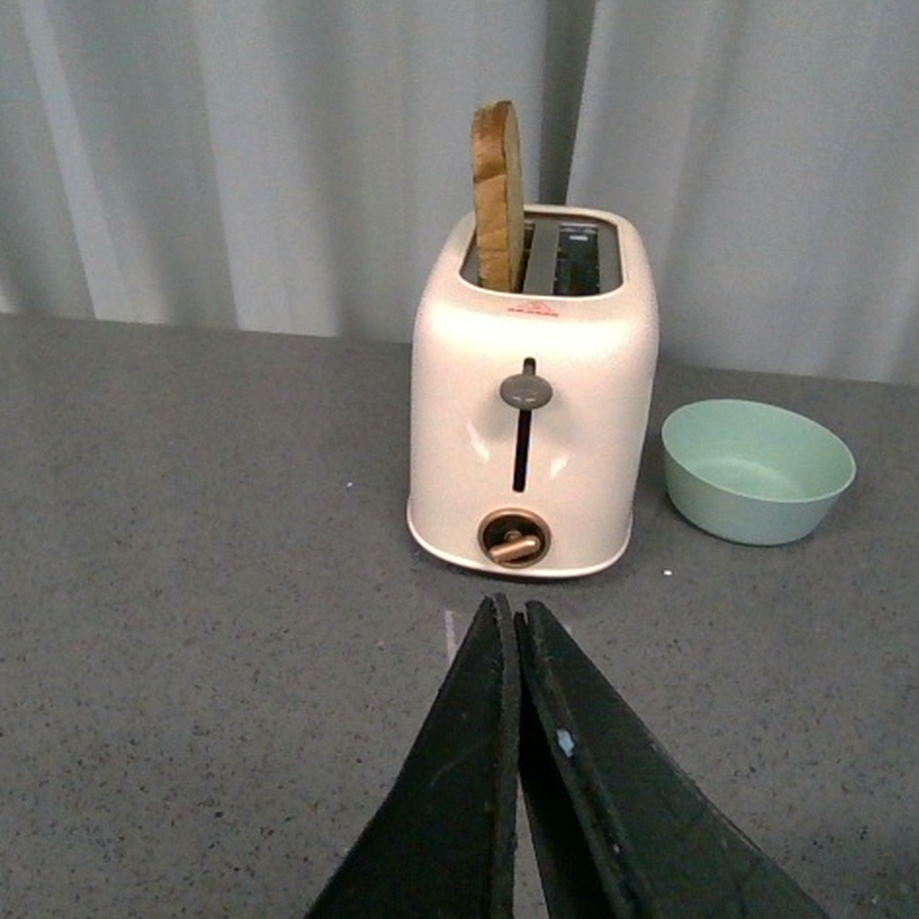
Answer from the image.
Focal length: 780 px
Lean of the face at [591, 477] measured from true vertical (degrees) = 1
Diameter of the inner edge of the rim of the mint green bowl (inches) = 4.5
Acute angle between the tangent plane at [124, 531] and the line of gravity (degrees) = 90
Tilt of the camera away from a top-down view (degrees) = 58
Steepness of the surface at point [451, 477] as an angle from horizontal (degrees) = 88
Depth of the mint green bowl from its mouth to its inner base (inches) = 1.7
